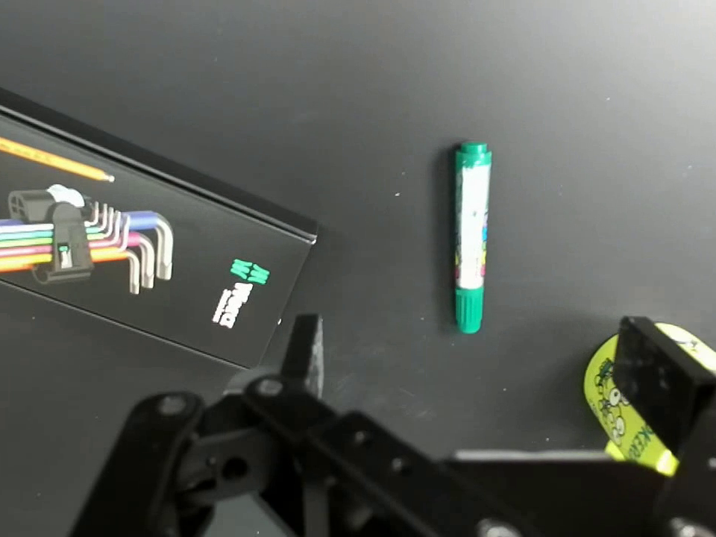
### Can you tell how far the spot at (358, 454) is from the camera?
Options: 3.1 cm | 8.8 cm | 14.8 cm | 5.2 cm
8.8 cm

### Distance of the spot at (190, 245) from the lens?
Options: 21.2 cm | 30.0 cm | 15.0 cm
30.0 cm

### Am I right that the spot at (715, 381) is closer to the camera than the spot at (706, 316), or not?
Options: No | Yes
Yes

